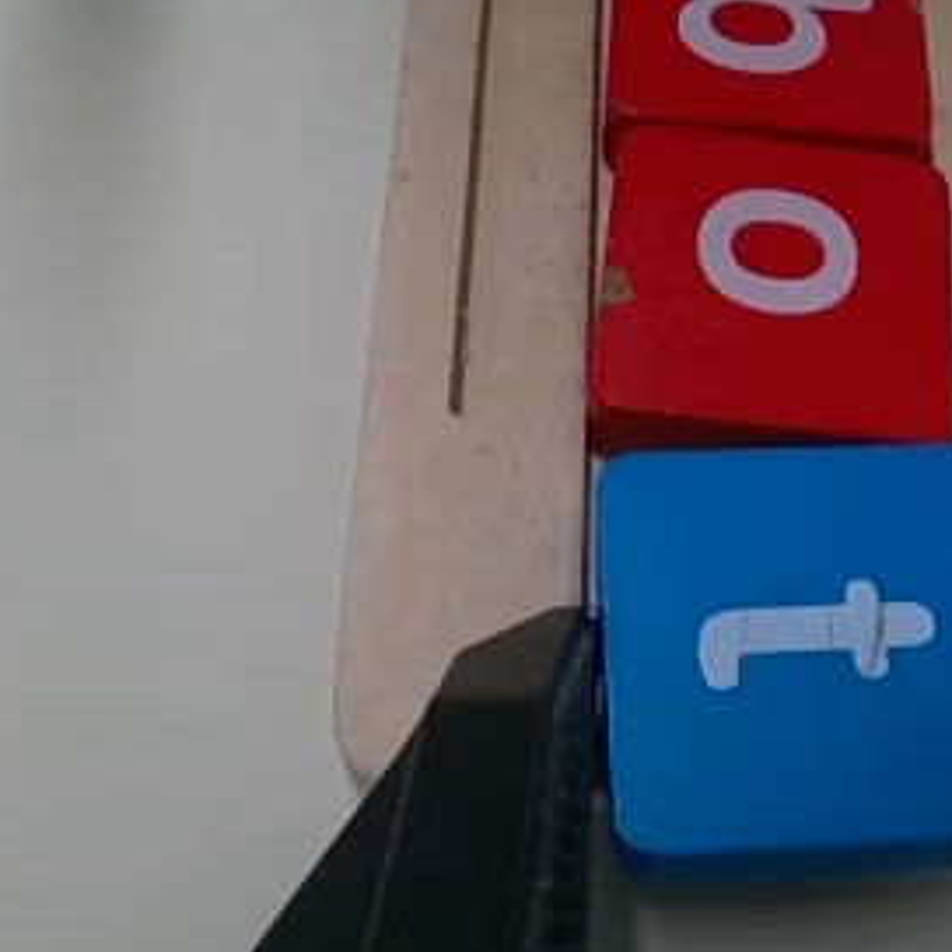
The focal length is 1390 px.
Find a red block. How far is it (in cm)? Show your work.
Location: (775, 288)
Opposite edges: (603, 290), (950, 290)
Size in pixels = 950 - 603 = 347 px
Physical size ≈ 3.1 cm
Distance from the camera = focal length · physical size / size in pixels = 1390 · 3.1 / 347 = 12.4 cm
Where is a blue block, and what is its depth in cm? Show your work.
Location: (813, 624)
Opposite edges: (805, 453), (837, 872)
Size in pixels = √((837 - 805)² + (872 - 453)²) = 420 px
Physical size ≈ 3.0 cm
Distance from the camera = focal length · physical size / size in pixels = 1390 · 3.0 / 420 = 9.9 cm
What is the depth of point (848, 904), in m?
0.112
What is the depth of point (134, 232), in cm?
13.4
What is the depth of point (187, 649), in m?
0.116
